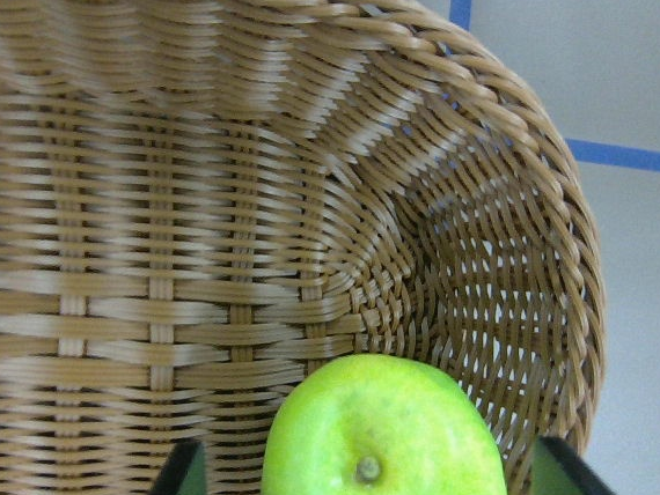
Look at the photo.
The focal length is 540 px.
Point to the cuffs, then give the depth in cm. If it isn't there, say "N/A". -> N/A
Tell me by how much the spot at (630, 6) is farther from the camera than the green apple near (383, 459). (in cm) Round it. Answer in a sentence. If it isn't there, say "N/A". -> The additional distance from the camera to the spot at (630, 6), beyond the green apple near (383, 459), is 9 centimeters.
